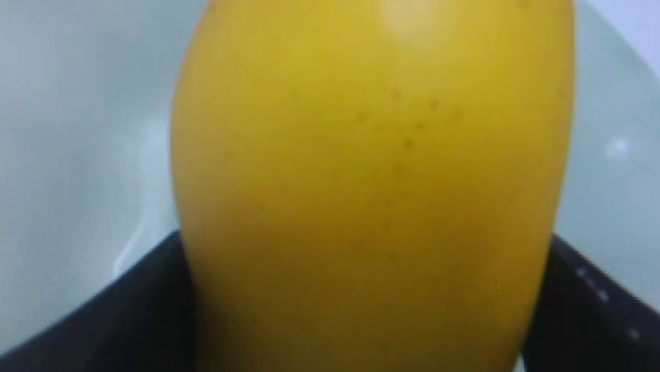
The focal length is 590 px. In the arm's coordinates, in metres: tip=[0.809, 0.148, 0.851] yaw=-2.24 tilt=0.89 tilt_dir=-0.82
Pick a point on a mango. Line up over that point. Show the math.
Mango: at (371, 136)
Where the gripper would land: (358, 269)
Gap right in the image ≈ -0.009 m (measured parallel to the ground, though from here the point appears right of the landing spot)
Gap up in the image ≈ 0.003 m
Image right, in the arm's axes = (cos(yaw), sin(yaw)) = (cos(-2.24), sin(-2.24)) = (-0.620, -0.784)
Image up, in the arm's axes = (-sin(yaw), cos(yaw)) = (0.784, -0.620)
Move = gap right × image right + gap up × image up = -0.009 × (-0.620, -0.784) + 0.003 × (0.784, -0.620) = (0.008, 0.005) m
New position = tip + move = (0.809, 0.148) + (0.008, 0.005) = (0.817, 0.153) m
Length of the move = √(0.008² + 0.005²) = 0.009 m
Lined up before moving (within 0.02 m)? 0.009 < 0.02, so yes
